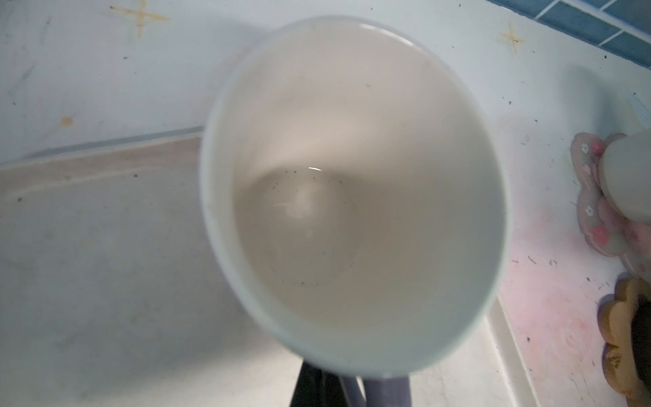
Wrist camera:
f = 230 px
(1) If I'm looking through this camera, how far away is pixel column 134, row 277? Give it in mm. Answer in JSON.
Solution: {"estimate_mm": 113}
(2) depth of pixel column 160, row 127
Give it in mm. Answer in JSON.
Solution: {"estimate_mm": 130}
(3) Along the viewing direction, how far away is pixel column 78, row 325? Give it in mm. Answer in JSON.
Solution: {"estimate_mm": 104}
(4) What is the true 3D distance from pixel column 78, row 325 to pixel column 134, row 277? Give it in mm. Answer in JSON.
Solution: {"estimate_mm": 28}
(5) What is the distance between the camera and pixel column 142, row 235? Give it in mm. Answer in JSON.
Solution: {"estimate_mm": 117}
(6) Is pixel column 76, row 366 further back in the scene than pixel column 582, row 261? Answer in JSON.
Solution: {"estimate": false}
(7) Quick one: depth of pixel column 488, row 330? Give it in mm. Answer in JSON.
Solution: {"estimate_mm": 166}
